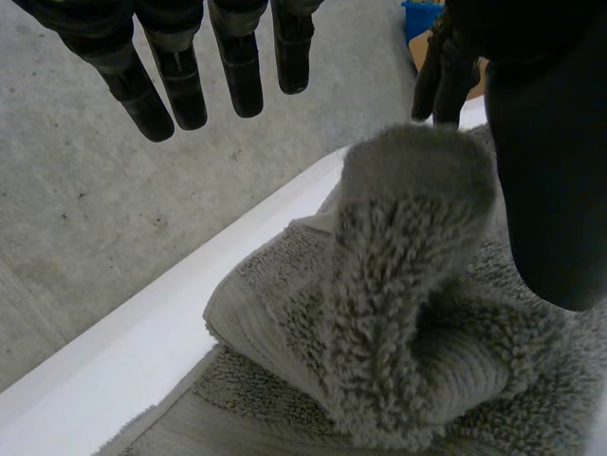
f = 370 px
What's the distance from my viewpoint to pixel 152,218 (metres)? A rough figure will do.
Roughly 0.61m.
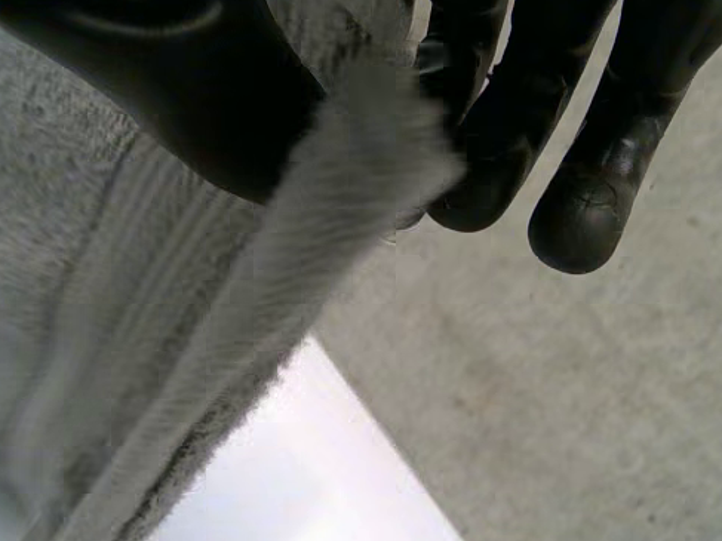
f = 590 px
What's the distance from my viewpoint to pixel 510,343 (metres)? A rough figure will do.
Roughly 0.69m.
